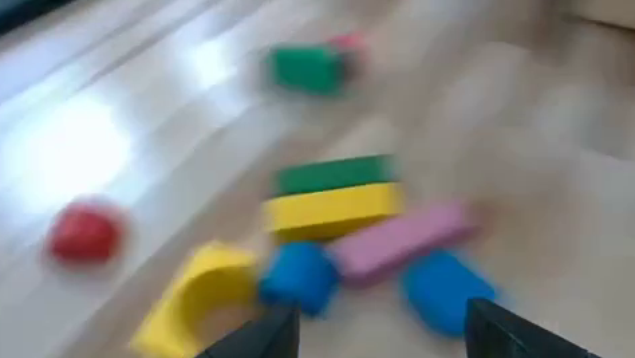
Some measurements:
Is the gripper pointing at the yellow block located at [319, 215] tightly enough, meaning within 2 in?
yep

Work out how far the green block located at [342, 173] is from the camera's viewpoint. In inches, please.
10.8 in

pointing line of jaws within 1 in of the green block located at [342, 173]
yep

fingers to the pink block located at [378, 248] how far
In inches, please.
5.1 in

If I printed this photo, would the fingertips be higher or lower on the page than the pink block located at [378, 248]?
lower

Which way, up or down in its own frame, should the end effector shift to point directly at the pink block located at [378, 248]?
down

